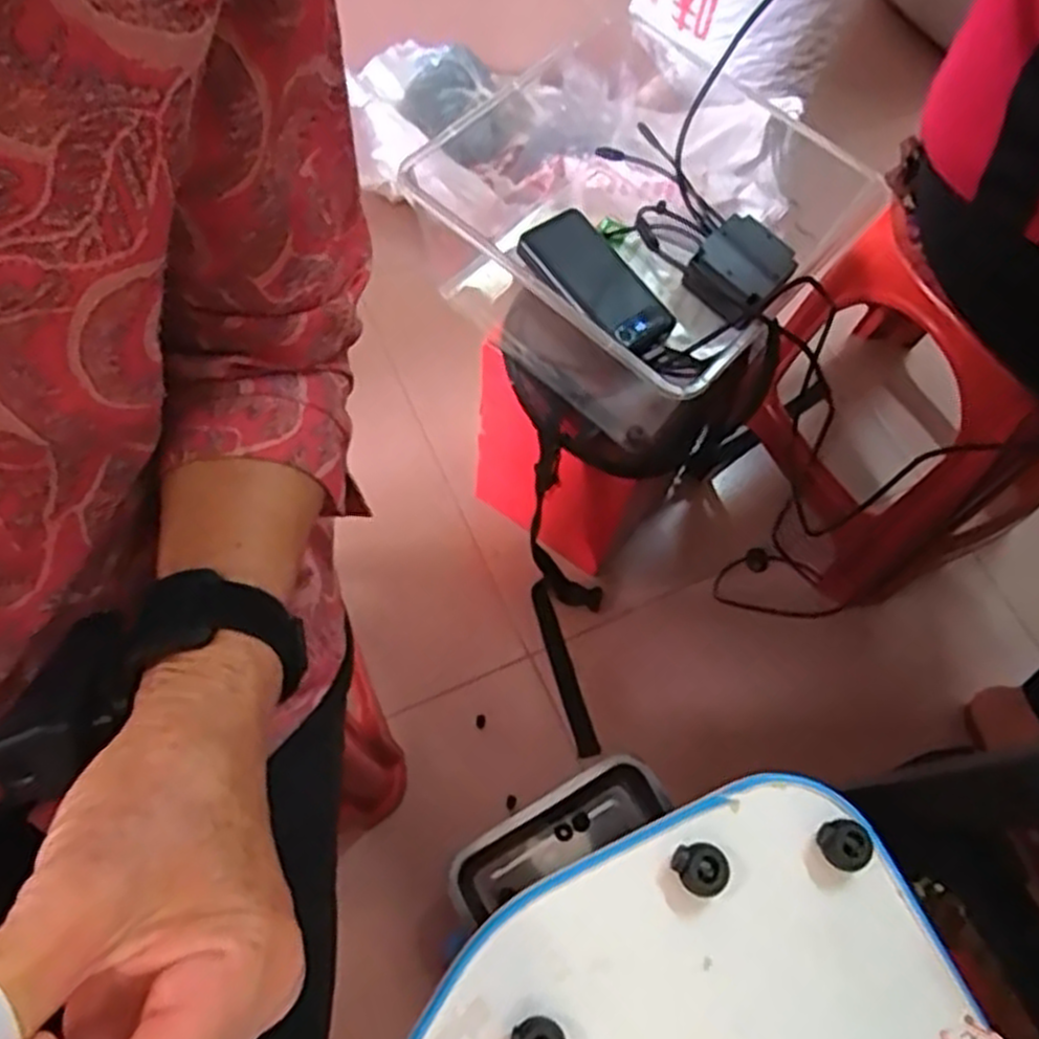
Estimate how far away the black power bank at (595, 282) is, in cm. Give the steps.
Opposite edges: (539, 224), (659, 344)
True size ≈ 15.8 cm
Size in pixels = √((659 − 539)² + (344 − 224)²) = 170 px
Focal length ≈ 810 px
Depth = focal length × true size ÷ size in pixels = 810 × 15.8 ÷ 170 = 75.3 cm
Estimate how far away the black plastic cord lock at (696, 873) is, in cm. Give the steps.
Opposite edges: (670, 867), (729, 867)
True size ≈ 2.2 cm
Size in pixels = 729 − 670 = 59 px
Depth = focal length × true size ÷ size in pixels = 810 × 2.2 ÷ 59 = 30.2 cm
